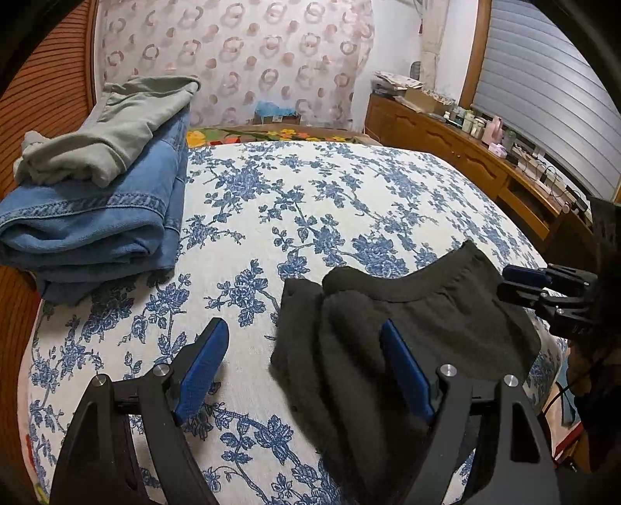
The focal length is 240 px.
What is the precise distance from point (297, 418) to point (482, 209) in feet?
1.319

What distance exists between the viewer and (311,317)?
133mm

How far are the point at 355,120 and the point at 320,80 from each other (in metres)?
0.516

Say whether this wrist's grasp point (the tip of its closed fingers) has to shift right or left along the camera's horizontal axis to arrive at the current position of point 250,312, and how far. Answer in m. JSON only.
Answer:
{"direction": "left", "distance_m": 0.034}

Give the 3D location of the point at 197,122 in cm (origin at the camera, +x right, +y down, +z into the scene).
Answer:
(-84.9, -109.7, 153.7)

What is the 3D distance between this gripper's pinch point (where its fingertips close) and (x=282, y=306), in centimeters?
1.7

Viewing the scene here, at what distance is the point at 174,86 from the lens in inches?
7.55

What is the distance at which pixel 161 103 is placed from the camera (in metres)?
0.160

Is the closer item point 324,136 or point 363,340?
point 363,340

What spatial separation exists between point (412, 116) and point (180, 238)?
1.855 metres

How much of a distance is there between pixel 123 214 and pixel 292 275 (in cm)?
12.4

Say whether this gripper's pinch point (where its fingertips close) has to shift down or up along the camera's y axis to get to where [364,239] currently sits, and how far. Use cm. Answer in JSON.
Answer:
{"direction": "up", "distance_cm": 5.5}

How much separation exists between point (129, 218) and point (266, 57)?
194.9 centimetres

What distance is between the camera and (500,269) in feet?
0.711

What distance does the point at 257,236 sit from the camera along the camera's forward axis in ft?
0.645

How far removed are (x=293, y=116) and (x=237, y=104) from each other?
46.3 cm

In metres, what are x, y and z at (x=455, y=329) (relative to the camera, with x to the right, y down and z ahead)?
(0.111, 0.050, 0.146)

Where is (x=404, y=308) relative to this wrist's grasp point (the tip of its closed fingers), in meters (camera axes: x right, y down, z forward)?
(0.070, -0.002, 0.024)

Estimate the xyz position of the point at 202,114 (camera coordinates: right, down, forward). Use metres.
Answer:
(-0.803, -1.147, 1.501)

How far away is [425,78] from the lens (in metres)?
1.390

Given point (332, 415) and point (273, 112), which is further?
point (273, 112)

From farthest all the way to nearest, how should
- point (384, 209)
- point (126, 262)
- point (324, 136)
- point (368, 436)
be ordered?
point (324, 136), point (384, 209), point (126, 262), point (368, 436)

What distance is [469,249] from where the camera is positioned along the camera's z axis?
202mm

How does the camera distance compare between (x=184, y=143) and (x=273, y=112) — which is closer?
(x=184, y=143)

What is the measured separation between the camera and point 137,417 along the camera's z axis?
89mm

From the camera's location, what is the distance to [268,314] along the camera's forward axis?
0.493 feet

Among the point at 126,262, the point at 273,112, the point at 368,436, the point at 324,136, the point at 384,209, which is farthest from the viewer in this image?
the point at 273,112
